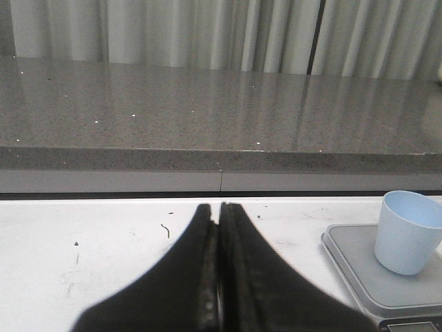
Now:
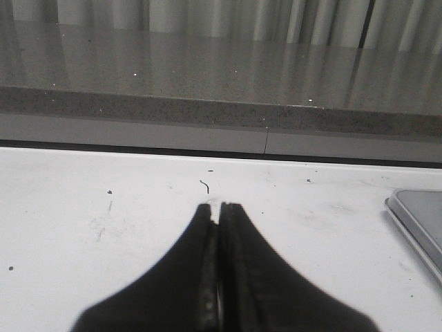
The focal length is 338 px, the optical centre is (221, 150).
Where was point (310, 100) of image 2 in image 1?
[258, 143]
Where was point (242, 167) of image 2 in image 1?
hidden
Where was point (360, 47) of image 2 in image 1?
[308, 72]
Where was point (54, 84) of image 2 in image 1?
[18, 140]
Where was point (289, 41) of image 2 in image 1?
[243, 69]
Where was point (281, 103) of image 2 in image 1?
[232, 148]
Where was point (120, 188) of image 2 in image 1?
[86, 239]
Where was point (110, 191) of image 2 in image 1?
[76, 243]
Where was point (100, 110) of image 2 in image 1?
[64, 162]
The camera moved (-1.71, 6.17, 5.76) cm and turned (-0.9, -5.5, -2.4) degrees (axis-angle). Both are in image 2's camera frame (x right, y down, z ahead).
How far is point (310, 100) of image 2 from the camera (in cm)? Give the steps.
In image 1: (258, 143)
Lens distortion: small
Without the rotation = (258, 143) rotated by (0.9, 5.5, 2.4) degrees = (292, 140)
Disparity in y = 140 - 100 = 40 px
Pixels from centre = 140 - 150 = -10 px
Depth = (focal length · move down - pixels from centre · move ahead) / disparity = (338 · 6.17 - (-10) · 5.76) / 40 = (2085.46 - (-57.6)) / 40 = 2143.06 / 40 = 53.6 cm
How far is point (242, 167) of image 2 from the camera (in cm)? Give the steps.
In image 1: hidden, so can't triangulate
Estimated depth ≈ 52.9 cm
